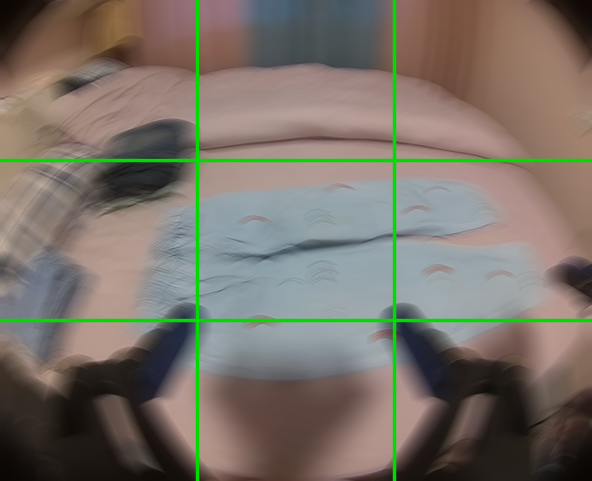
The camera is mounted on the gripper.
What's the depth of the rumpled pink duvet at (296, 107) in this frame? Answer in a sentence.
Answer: The camera is 53.7 centimeters from the rumpled pink duvet at (296, 107).
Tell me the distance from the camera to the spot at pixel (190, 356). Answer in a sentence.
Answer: Its depth is about 22.5 centimeters.
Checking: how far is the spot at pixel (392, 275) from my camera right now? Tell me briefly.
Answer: 29.6 centimeters from the camera.
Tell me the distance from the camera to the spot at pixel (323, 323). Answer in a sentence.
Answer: It's 25.6 centimeters away.
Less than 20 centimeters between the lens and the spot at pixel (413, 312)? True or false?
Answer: false
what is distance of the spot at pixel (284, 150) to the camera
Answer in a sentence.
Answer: I'd say 53.7 centimeters.
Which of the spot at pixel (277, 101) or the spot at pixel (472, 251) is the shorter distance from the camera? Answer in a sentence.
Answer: The spot at pixel (472, 251) is closest.
